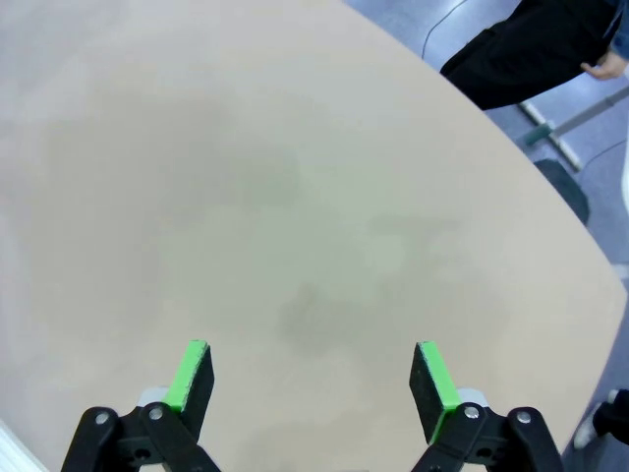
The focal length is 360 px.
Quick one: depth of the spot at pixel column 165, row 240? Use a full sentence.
Measured from the camera, the spot at pixel column 165, row 240 is 11 inches away.
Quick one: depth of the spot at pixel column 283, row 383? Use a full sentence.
Measured from the camera, the spot at pixel column 283, row 383 is 11 inches away.
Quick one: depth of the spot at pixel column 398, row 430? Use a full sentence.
Measured from the camera, the spot at pixel column 398, row 430 is 12 inches away.
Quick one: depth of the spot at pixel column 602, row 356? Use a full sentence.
Measured from the camera, the spot at pixel column 602, row 356 is 14 inches away.
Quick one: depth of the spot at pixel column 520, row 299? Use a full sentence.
Measured from the camera, the spot at pixel column 520, row 299 is 13 inches away.
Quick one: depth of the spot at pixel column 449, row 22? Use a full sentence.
Measured from the camera, the spot at pixel column 449, row 22 is 60 inches away.
